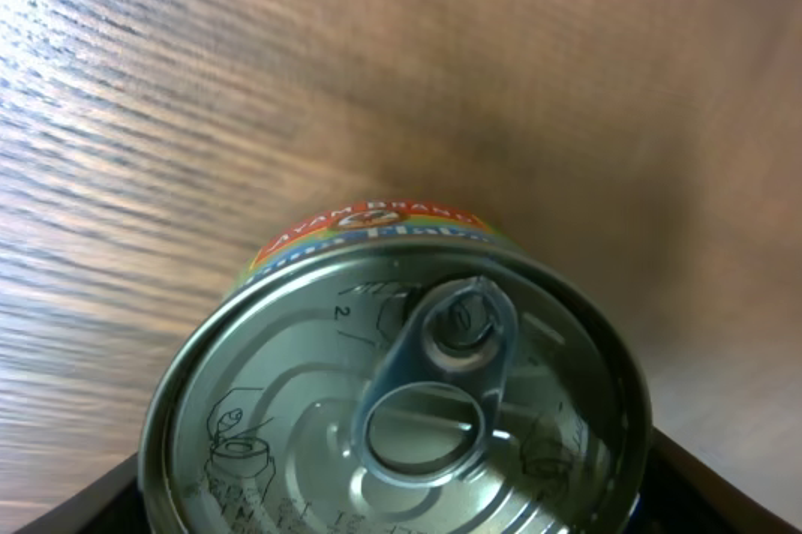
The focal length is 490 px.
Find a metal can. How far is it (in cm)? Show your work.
Position in the image: (402, 393)
Opposite edges: (171, 367), (636, 367)
Size in pixels = 636 - 171 = 465 px
Actual size ≈ 7.2 cm
Depth = focal length * actual size / size in pixels = 490 * 7.2 / 465 = 7.6 cm
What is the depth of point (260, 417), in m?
0.075
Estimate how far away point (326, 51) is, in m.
0.084
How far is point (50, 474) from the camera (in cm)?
9.9
